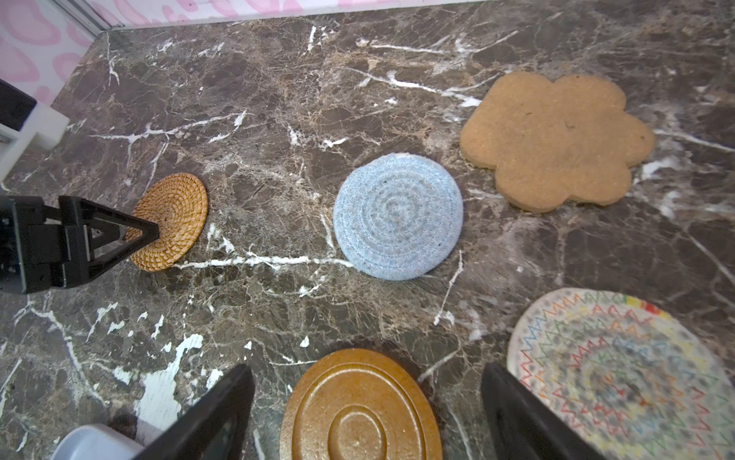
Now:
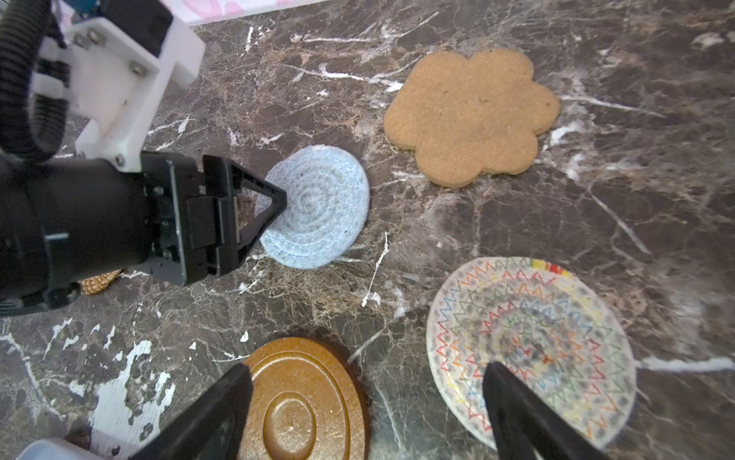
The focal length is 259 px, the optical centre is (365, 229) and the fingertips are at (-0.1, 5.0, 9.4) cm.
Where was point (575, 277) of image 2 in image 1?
[674, 320]
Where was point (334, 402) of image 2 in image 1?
[407, 422]
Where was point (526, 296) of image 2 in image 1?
[620, 334]
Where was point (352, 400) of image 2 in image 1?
[428, 422]
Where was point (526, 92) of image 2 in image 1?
[617, 122]
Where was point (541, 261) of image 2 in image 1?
[636, 298]
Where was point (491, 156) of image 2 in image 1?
[580, 184]
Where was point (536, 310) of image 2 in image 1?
[630, 349]
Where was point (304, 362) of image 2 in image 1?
[373, 376]
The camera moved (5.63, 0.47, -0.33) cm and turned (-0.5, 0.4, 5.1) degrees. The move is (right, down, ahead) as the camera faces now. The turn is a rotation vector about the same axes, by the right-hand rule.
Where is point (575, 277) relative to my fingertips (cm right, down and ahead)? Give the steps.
Same point in image 1: (674, 320)
Lens distortion: small
Corrected for the turn = (674, 320) rotated by (0.5, -0.4, -5.1) degrees = (676, 289)
Disparity in x = 676 - 575 = 101 px
Pixels from centre = 676 - 365 = 311 px
Depth = (focal length * move right - pixels from centre * move ahead) / disparity = (259 * 5.63 - 311 * (-0.33)) / 101 = (1458.17 - (-102.63)) / 101 = 1560.8 / 101 = 15.5 cm
Right of the camera: about 12.7 cm
Down from the camera: about 2.7 cm
Offset = (right, down, depth) - fingertips = (12.7, 2.7, 15.5) - (-0.1, 5.0, 9.4) = (12.8, -2.3, 6.1) cm
Between the fingers? no
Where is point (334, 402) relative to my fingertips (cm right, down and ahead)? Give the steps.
Same point in image 1: (407, 422)
Lens distortion: small
Corrected for the turn = (407, 422) rotated by (0.5, -0.4, -5.1) degrees = (422, 414)
Disparity in x = 422 - 334 = 88 px
Pixels from centre = 422 - 365 = 57 px
Depth = (focal length * move right - pixels from centre * move ahead) / disparity = (259 * 5.63 - 57 * (-0.33)) / 88 = (1458.17 - (-18.81)) / 88 = 1476.98 / 88 = 16.8 cm
Right of the camera: about -2.0 cm
Down from the camera: about 10.5 cm
Offset = (right, down, depth) - fingertips = (-2.0, 10.5, 16.8) - (-0.1, 5.0, 9.4) = (-1.9, 5.5, 7.4) cm
Between the fingers? no
